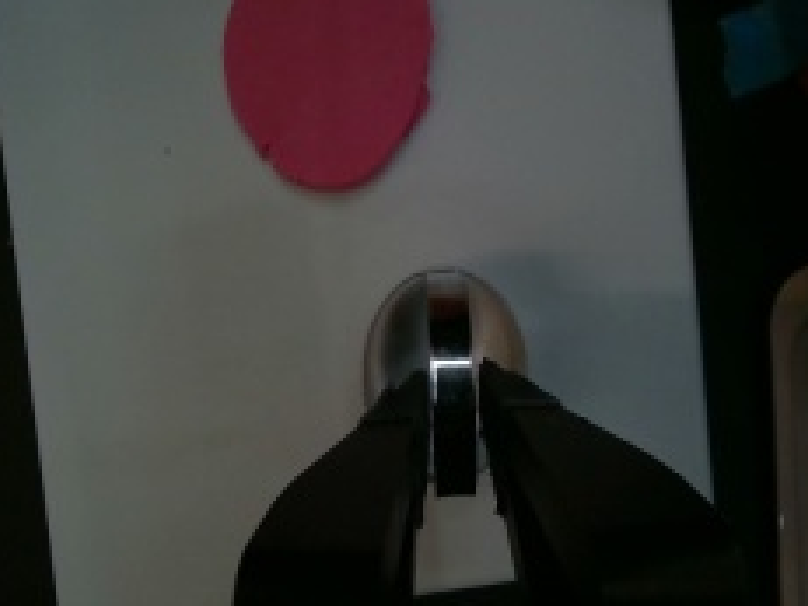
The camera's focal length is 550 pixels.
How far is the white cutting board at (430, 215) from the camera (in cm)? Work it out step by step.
Actual size ≈ 26.6 cm
Edges: (19, 266), (682, 184)
Apparent size = √((682 - 19)² + (266 - 184)²) = 668 px
Distance = focal length × actual size / apparent size = 550 × 26.6 / 668 = 21.9 cm
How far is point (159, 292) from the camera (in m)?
0.219
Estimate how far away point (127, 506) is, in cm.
22.2
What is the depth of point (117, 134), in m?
0.218
